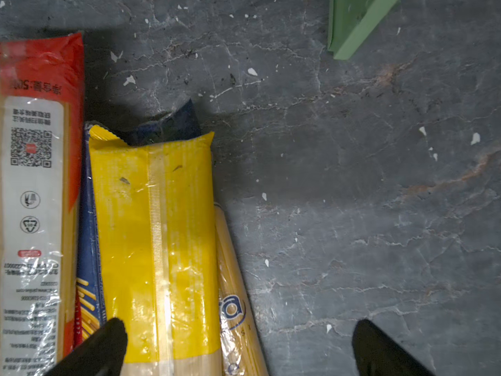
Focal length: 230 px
[request] Sideways bump of the yellow spaghetti pack @ 156,240 with the gripper: leading edge is right or left, camera view?
[reply] Left.
[request] Suppose a robot must pull the yellow spaghetti pack @ 156,240, not push it, so it lines up with the image centre. Which side of the yellow spaghetti pack @ 156,240 should the gripper hold, right or left?
[reply] Right.
[request] In normalised coordinates running from -1 at the right edge to +1 at the left edge, is the long narrow blue box @ 88,232's horizontal coordinate positive or negative?
[reply] Positive.
